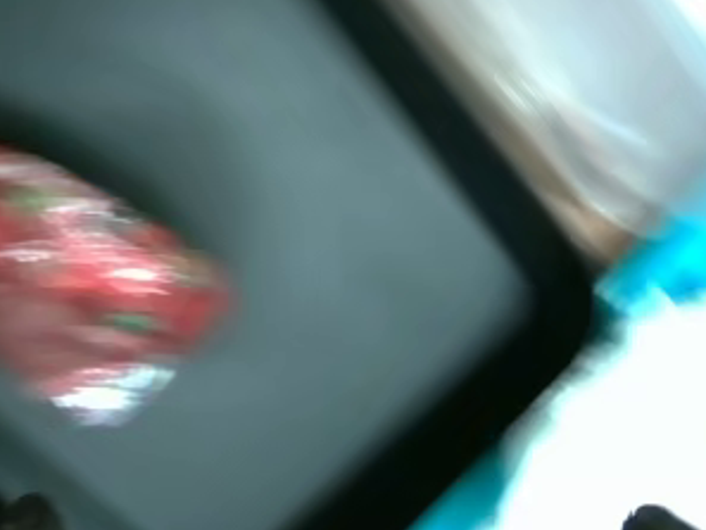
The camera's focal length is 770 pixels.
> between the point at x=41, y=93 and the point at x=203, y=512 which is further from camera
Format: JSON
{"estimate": "point at x=203, y=512"}
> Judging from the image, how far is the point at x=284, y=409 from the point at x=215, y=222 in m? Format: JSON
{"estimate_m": 0.066}
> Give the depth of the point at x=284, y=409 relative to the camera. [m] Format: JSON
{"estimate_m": 0.253}
